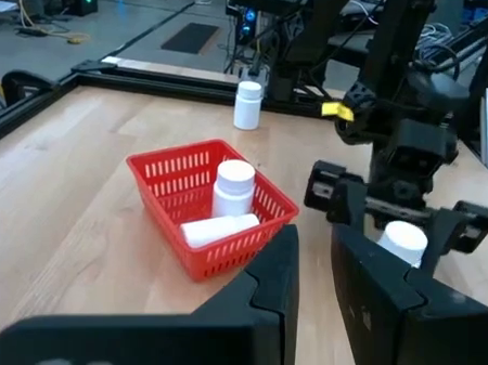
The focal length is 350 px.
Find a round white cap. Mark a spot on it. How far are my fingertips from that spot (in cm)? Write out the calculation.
Where the fingertips would meet: at (311, 235), depth ≈ 11.0 cm
Round white cap: at (236, 170), depth ≈ 34.6 cm
Forward = object depth − fingertip depth = 34.6 − 11.0 = 23.6 cm
Right of the fingertips ≈ -5.2 cm
Down from the fingertips ≈ -2.2 cm
Straight-line distance = √(forward² + right² + down²) = √(23.6² + (-5.2)² + (-2.2)²) = 24.3 cm
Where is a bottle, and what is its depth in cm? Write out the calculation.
Pixel: (248, 94)
Edges: (244, 129), (251, 81)
Size in pixels = √((251 − 244)² + (129 − 81)²) = 49 px
True size ≈ 7.8 cm
Depth = focal length × true size / size in pixels = 350 × 7.8 / 49 = 55.7 cm
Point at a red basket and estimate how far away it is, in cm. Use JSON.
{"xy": [174, 171], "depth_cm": 38.5}
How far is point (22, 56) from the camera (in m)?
2.782
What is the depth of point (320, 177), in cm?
35.4
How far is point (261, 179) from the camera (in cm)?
36.4
